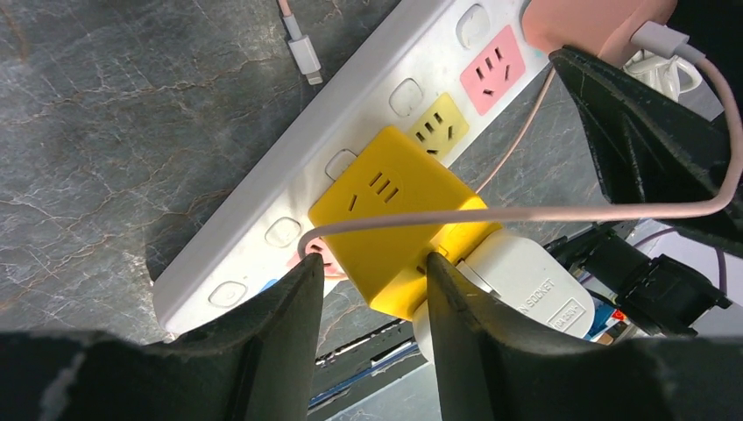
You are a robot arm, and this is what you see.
Q1. Which has fewer pixel columns between it and the image's left edge: the yellow adapter @ (395, 180) or the white plug @ (509, 267)?
A) the yellow adapter
B) the white plug
A1. A

Q2. From the viewpoint of someone looking back toward the camera, is the white socket strip @ (236, 256) left of the yellow adapter @ (395, 180)?
A) no
B) yes
A2. A

Q3. If this photo were mirrored by mistake, on which side of the white plug @ (509, 267) would the white socket strip @ (236, 256) appear, right or left?
A) right
B) left
A3. A

